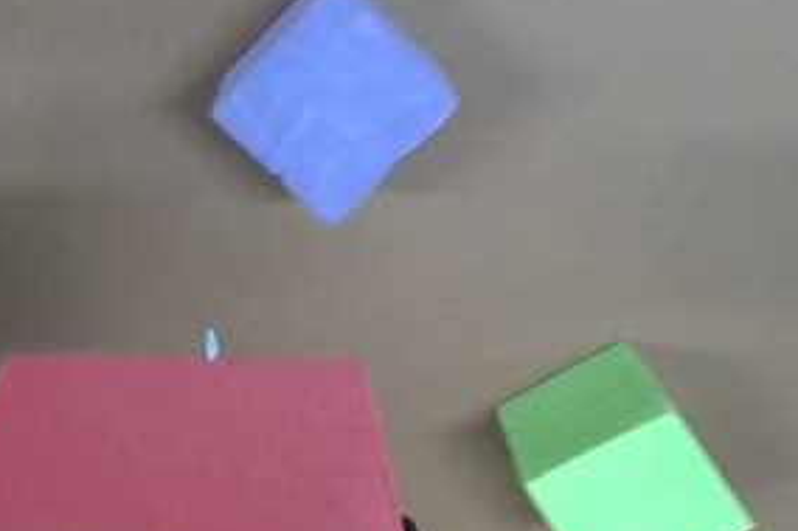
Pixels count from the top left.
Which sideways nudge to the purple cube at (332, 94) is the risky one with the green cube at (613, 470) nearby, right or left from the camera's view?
right
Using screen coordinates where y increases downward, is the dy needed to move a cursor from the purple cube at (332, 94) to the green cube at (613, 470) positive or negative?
positive
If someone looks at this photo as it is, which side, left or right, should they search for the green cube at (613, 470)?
right
